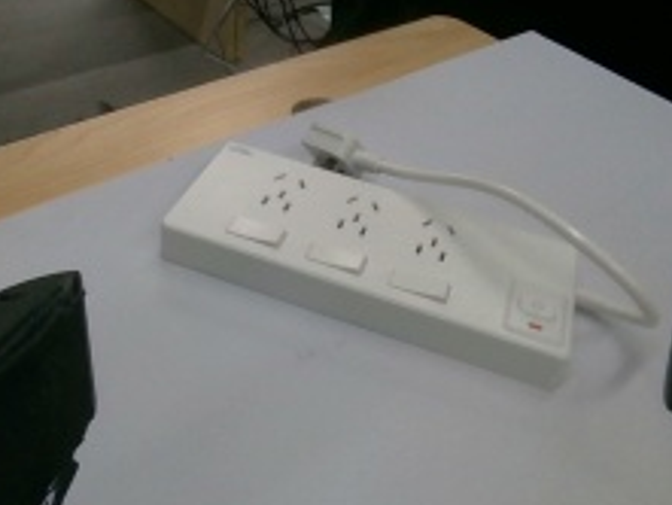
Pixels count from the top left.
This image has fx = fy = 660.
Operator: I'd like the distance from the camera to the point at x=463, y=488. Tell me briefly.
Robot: Around 0.28 m.
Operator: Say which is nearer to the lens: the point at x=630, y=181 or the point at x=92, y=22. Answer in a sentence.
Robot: The point at x=630, y=181 is closer to the camera.
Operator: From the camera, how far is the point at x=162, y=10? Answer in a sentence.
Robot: It's about 1.96 m away.
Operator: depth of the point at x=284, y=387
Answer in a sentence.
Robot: That's 0.31 m.
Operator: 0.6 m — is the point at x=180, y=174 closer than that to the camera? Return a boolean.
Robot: true
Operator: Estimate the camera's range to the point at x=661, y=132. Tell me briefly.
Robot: Close to 0.53 m.
